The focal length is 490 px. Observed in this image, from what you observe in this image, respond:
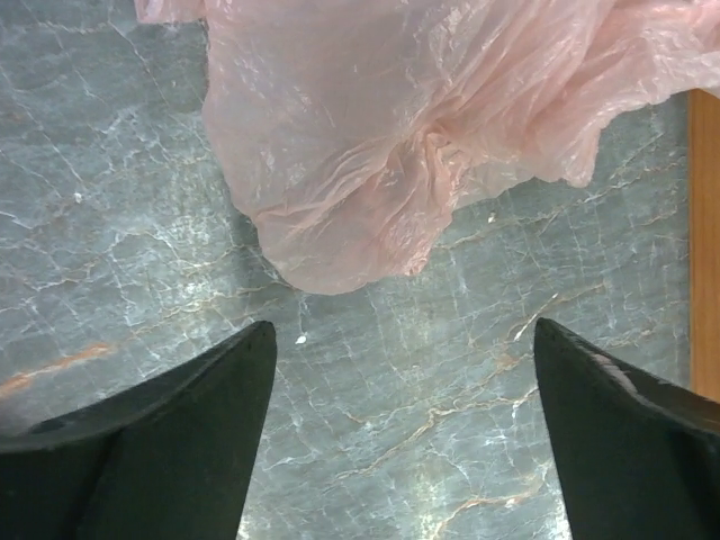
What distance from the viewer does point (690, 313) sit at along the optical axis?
260 millimetres

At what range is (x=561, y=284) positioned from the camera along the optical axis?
0.243 metres

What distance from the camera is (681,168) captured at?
0.236 m

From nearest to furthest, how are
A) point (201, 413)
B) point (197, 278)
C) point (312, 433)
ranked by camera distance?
point (201, 413)
point (197, 278)
point (312, 433)

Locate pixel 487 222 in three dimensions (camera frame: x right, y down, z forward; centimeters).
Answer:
(6.1, -2.3, 22.8)

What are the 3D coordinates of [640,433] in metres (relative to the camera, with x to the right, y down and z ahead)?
(0.047, 0.027, 0.076)

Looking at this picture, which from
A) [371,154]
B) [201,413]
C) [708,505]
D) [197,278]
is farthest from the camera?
[197,278]

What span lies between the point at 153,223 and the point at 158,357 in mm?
59

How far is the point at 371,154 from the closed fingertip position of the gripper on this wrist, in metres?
0.072

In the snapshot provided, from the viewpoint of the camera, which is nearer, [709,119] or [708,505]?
[708,505]

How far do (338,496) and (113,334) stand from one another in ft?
0.445

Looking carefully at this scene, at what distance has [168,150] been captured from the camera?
0.200 metres

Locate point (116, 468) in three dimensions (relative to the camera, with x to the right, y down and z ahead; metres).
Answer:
(-0.034, 0.028, 0.072)

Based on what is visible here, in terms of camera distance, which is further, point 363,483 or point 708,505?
point 363,483

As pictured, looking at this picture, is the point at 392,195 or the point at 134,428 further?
the point at 392,195

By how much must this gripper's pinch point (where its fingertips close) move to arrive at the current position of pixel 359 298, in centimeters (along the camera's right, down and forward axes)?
(-1.3, -0.6, 8.0)

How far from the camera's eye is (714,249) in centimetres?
23.2

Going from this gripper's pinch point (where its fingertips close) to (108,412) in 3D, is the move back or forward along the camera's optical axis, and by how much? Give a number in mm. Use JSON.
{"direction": "back", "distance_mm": 62}

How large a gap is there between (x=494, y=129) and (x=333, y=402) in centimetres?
14.7

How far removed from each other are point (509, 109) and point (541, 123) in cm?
1.3

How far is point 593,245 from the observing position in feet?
0.786

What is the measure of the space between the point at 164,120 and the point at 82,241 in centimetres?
5.8

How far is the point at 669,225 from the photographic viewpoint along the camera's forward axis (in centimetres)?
24.4

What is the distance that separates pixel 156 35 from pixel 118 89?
0.082ft

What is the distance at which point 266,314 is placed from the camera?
8.80 inches

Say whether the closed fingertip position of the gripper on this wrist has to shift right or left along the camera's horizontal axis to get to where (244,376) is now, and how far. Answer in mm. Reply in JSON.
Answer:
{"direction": "left", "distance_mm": 42}

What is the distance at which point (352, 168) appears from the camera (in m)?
0.186
